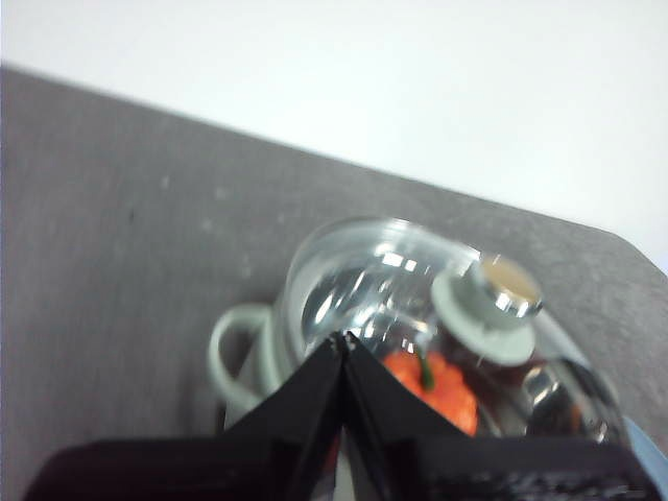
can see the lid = Yes.
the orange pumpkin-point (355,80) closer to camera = orange pumpkin
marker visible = No.
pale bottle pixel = Pale bottle not found.
